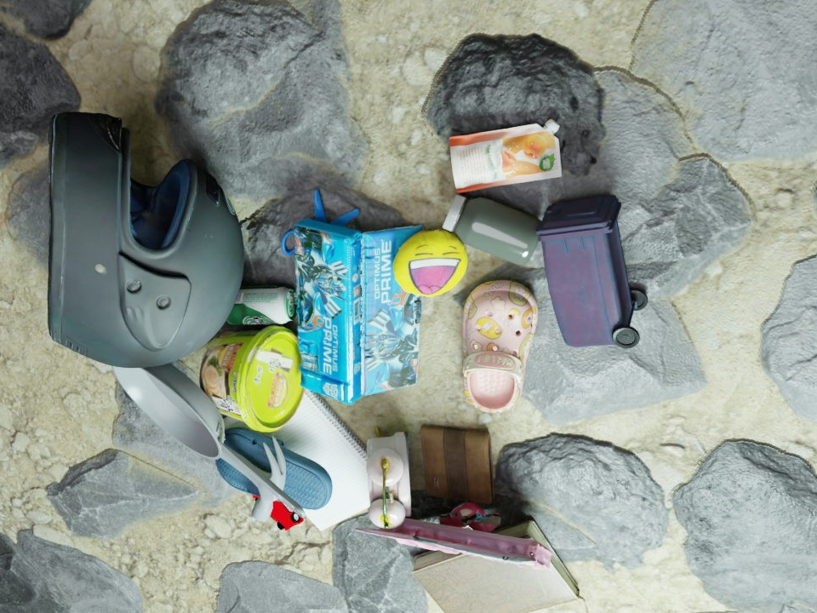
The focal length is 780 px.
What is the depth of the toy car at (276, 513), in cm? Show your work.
Opposite edges: (252, 496), (295, 525)
Physical span ≈ 8.5 cm
Apparent span = √((295 − 252)² + (525 − 496)²) = 52 px
Distance = focal length × physical span / apparent span = 780 × 8.5 / 52 = 127.5 cm
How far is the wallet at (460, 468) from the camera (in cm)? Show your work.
Opposite edges: (456, 427), (456, 500)
Physical span ≈ 10.5 cm
Apparent span = 500 − 427 = 73 px
Distance = focal length × physical span / apparent span = 780 × 10.5 / 73 = 112.2 cm
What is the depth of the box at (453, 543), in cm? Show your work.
Opposite edges: (360, 527), (550, 558)
Physical span ≈ 26.6 cm
Apparent span = √((550 − 360)² + (558 − 527)²) = 193 px
Distance = focal length × physical span / apparent span = 780 × 26.6 / 193 = 107.5 cm
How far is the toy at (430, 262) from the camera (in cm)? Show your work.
Opposite edges: (393, 262), (467, 262)
Physical span ≈ 9.3 cm
Apparent span = 467 − 393 = 74 px
Distance = focal length × physical span / apparent span = 780 × 9.3 / 74 = 98.0 cm
